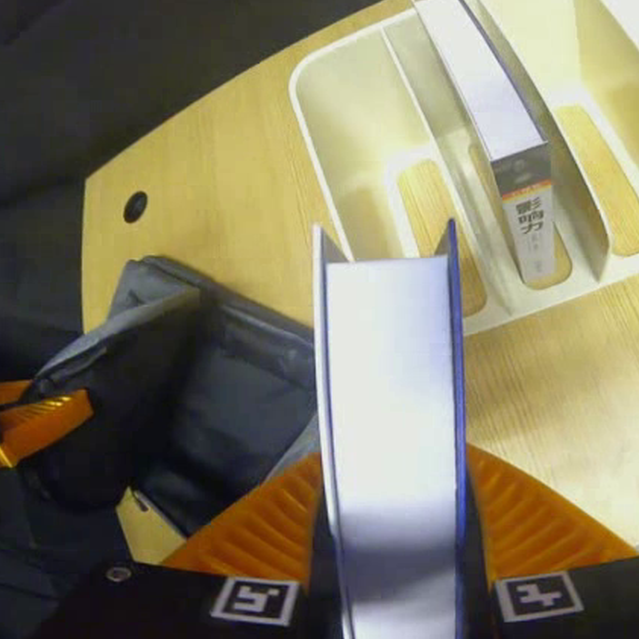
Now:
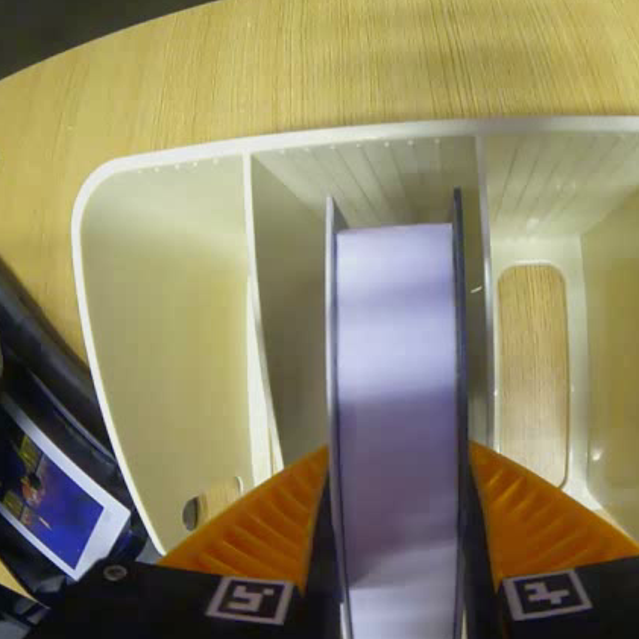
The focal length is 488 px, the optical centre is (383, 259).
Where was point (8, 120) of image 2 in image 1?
[148, 167]
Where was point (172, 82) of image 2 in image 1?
[284, 99]
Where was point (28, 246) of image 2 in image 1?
[196, 237]
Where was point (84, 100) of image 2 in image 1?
[216, 132]
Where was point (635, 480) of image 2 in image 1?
out of view
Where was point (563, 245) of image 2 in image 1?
[570, 92]
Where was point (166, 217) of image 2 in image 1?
[333, 104]
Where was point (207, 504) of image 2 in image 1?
hidden
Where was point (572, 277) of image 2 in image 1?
[585, 107]
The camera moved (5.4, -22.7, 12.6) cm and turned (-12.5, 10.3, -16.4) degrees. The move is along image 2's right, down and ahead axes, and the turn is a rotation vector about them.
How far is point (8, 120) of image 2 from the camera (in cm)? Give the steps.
In image 1: (148, 167)
Lens distortion: too large to triangulate
Depth ≈ 44.8 cm
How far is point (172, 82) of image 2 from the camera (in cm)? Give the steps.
In image 1: (284, 99)
Lens distortion: too large to triangulate
Depth ≈ 40.1 cm
